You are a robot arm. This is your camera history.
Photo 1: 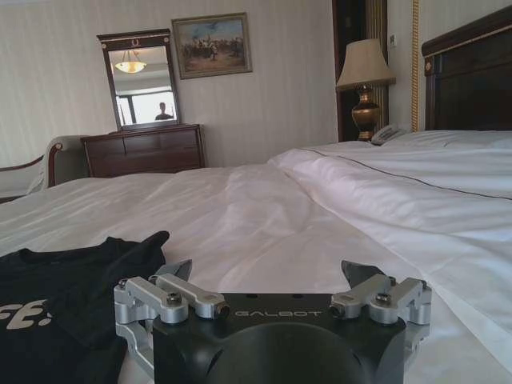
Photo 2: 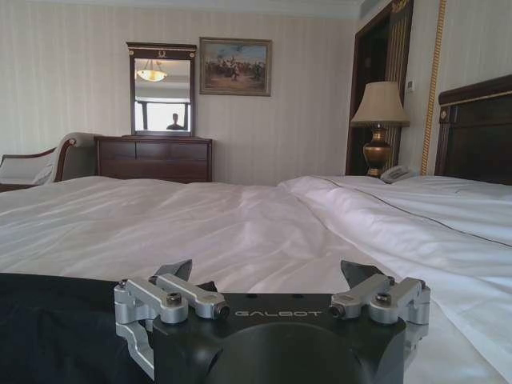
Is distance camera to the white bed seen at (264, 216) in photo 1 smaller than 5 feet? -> Yes.
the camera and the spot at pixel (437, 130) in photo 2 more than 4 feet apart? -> Yes.
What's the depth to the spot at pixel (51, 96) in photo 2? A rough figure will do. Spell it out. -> Eleven feet.
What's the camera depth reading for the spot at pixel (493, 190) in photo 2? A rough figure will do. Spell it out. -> Four feet.
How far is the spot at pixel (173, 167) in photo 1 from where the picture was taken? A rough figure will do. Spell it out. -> Ten feet.
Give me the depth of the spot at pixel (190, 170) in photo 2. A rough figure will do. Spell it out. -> Ten feet.
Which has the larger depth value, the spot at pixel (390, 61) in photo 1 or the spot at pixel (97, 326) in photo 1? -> The spot at pixel (390, 61) in photo 1.
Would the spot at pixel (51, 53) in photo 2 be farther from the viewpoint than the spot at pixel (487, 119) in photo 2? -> Yes.
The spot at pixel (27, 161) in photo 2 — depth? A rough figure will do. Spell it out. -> Eleven feet.
